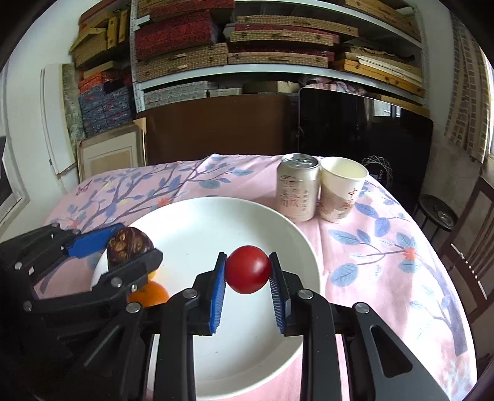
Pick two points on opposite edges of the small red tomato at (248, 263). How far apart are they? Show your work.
Actual span ~ 3.0 cm
Edge pixels: (248, 245), (248, 294)
Span in the image = 294 - 245 = 49 px
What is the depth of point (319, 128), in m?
0.845
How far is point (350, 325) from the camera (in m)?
0.061
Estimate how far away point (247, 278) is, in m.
0.104
